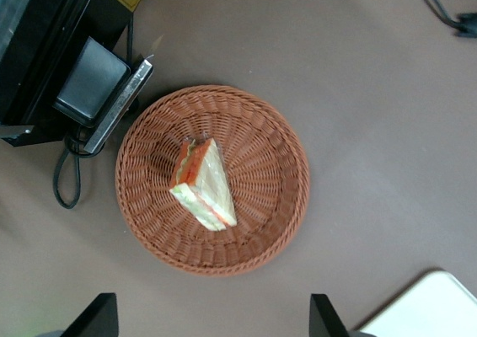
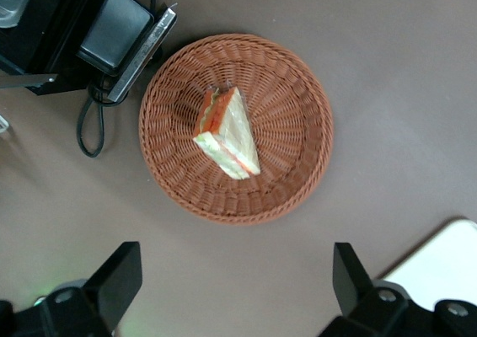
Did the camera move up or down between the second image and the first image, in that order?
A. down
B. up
B.
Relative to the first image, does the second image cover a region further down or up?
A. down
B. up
A.
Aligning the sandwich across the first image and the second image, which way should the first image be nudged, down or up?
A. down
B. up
B.
